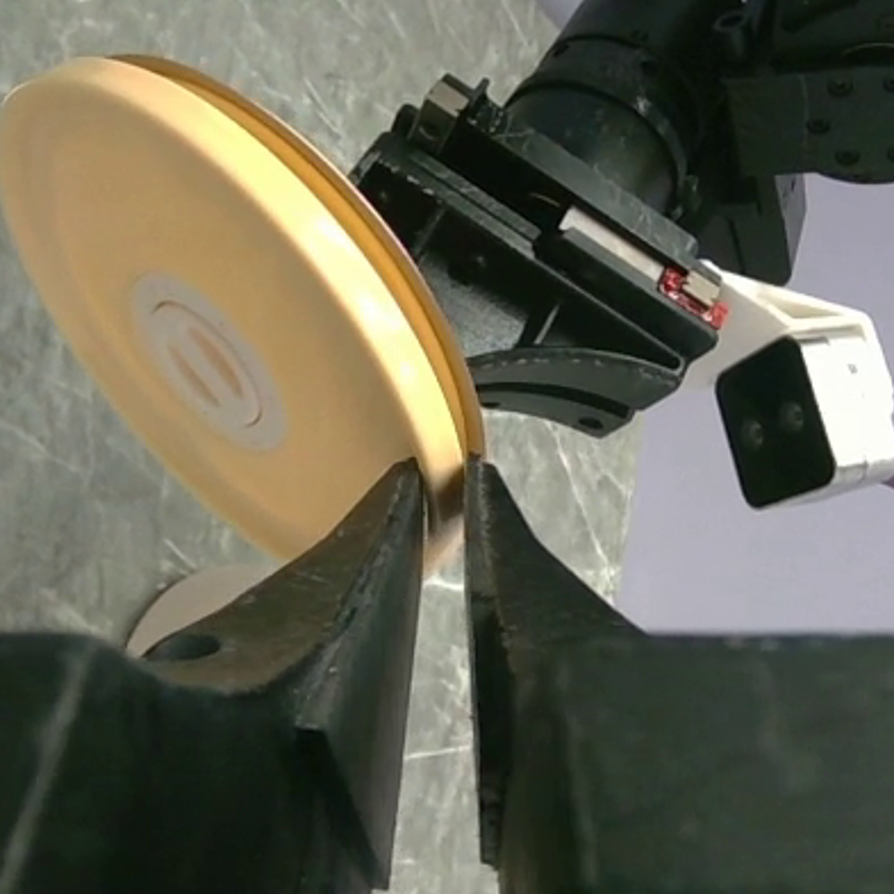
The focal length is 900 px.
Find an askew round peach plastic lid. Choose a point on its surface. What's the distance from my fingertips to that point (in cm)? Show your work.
Where the fingertips would meet: at (440, 481), depth ≈ 14.9 cm
Askew round peach plastic lid: at (244, 308), depth ≈ 15.2 cm
Ahead = object depth − fingertip depth = 15.2 − 14.9 = 0.3 cm
Right of the fingertips ≈ -3.3 cm
Down from the fingertips ≈ -2.9 cm
Distance = √(ahead² + right² + down²) = √(0.3² + (-3.3)² + (-2.9)²) = 4.4 cm
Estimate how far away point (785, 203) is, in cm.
30.3
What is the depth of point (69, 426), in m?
0.407
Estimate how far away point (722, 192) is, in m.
0.295
